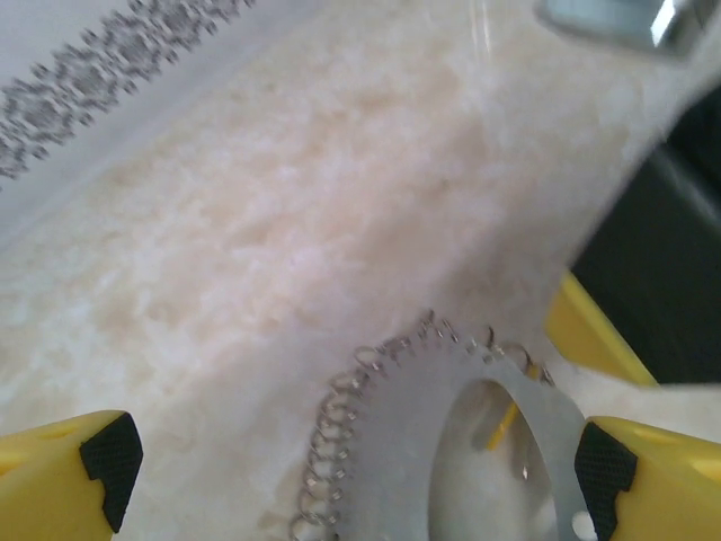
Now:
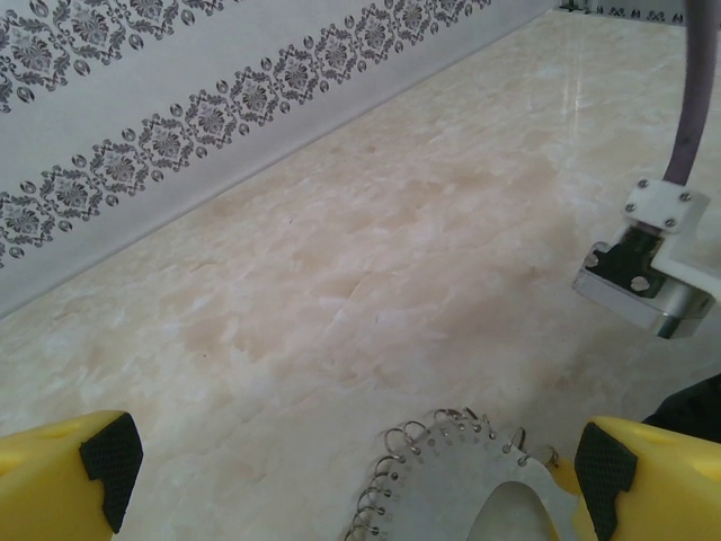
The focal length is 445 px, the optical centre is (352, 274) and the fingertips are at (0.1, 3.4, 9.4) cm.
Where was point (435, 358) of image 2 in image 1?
[356, 288]
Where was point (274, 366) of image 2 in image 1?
[192, 330]
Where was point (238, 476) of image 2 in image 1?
[167, 448]
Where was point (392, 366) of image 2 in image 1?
[313, 305]
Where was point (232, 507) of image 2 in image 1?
[165, 481]
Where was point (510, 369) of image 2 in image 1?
[431, 283]
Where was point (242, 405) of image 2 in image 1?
[164, 375]
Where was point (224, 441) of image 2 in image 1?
[149, 416]
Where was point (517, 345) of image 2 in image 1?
[437, 259]
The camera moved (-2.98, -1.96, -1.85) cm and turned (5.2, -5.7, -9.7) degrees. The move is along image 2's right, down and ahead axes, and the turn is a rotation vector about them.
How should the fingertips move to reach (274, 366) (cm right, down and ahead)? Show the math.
In image 1: (192, 330)
Lens distortion: small
With the camera's turn undone = (192, 330) rotated by (-5.2, 5.7, 9.7) degrees = (228, 345)
Disparity in x = 228 - 274 = -46 px
Pixels from centre = 228 - 352 = -124 px
Depth = (focal length * move right - pixels from centre * move ahead) / disparity = (445 * (-2.98) - (-124) * (-1.85)) / (-46) = (-1326.1 - 229.4) / (-46) = -1555.5 / (-46) = 33.8 cm
Right of the camera = (x - centre x) * depth / focal length = (274 - 352) * 33.8 / 445 = -5.9 cm
Down from the camera = (y - centre y) * depth / focal length = (366 - 274) * 33.8 / 445 = 7.0 cm
Offset = (right, down, depth) - fingertips = (-5.9, 7.0, 33.8) - (0.1, 3.4, 9.4) = (-6.0, 3.6, 24.4) cm
Would the fingertips close on that exact spot? no
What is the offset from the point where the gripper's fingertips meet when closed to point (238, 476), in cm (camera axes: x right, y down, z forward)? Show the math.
In image 1: (167, 448)
Lens distortion: small
With the camera's turn undone = (167, 448) rotated by (-5.2, 5.7, 9.7) degrees = (182, 458)
Disparity in x = 182 - 238 = -56 px
Pixels from centre = 182 - 352 = -170 px
Depth = (focal length * move right - pixels from centre * move ahead) / disparity = (445 * (-2.98) - (-170) * (-1.85)) / (-56) = (-1326.1 - 314.5) / (-56) = -1640.6 / (-56) = 29.3 cm
Right of the camera = (x - centre x) * depth / focal length = (238 - 352) * 29.3 / 445 = -7.5 cm
Down from the camera = (y - centre y) * depth / focal length = (476 - 274) * 29.3 / 445 = 13.3 cm
Offset = (right, down, depth) - fingertips = (-7.5, 13.3, 29.3) - (0.1, 3.4, 9.4) = (-7.6, 9.9, 19.9) cm
Would the fingertips close on that exact spot? no
